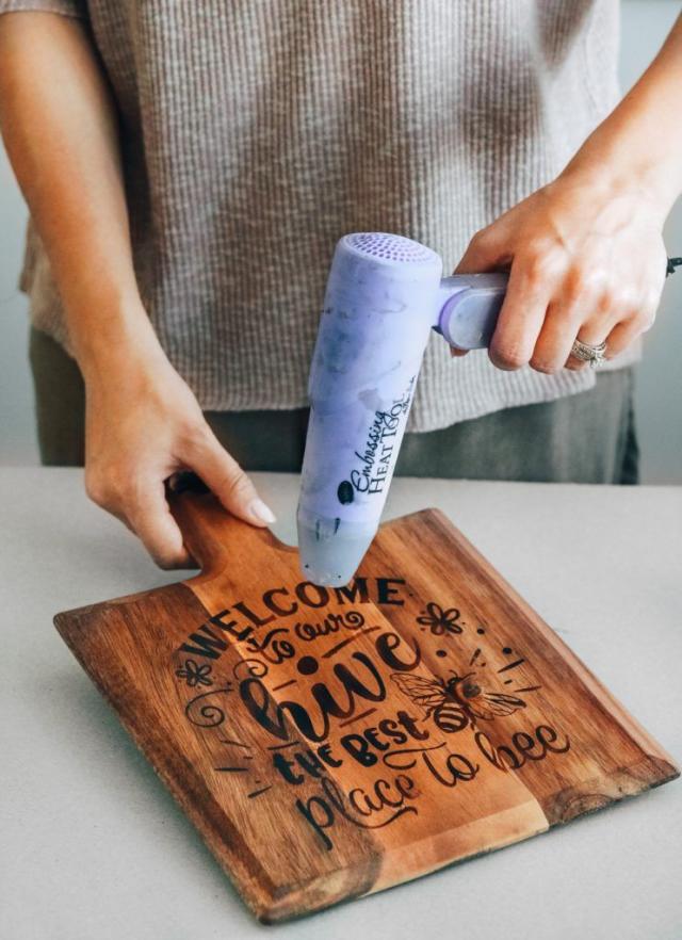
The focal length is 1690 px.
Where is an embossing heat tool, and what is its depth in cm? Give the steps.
Pixel: (374, 383)
Endpoints: (310, 578), (419, 245)
Apparent size = √((419 − 310)² + (578 − 245)²) = 350 px
Actual size ≈ 19.0 cm
Distance from the camera = focal length × actual size / apparent size = 1690 × 19.0 / 350 = 91.7 cm
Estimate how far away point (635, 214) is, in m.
0.985
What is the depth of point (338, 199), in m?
1.158
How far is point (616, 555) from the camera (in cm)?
115.6
